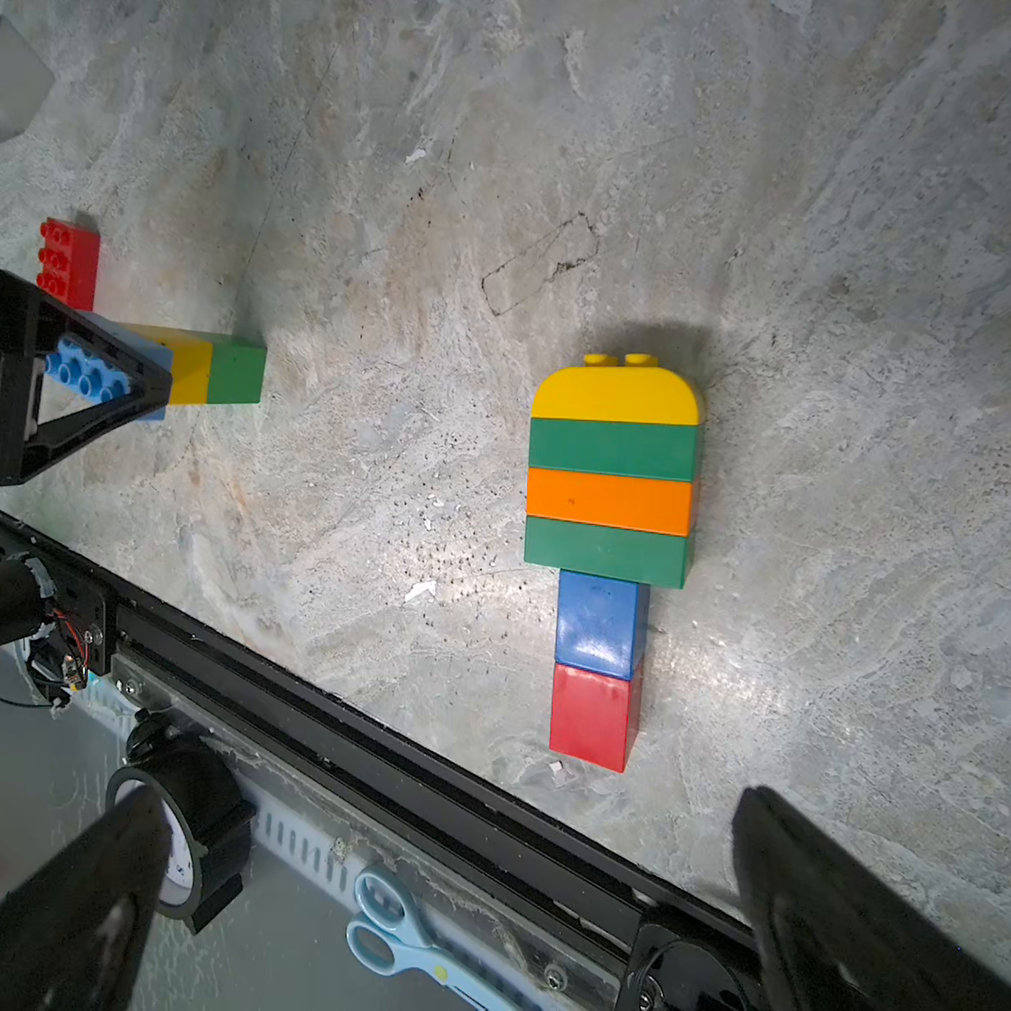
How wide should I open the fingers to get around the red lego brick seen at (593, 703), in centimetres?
3.5

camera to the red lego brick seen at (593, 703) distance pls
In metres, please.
0.237

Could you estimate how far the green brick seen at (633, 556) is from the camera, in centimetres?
22.1

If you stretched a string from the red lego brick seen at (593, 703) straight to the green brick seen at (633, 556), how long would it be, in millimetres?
62

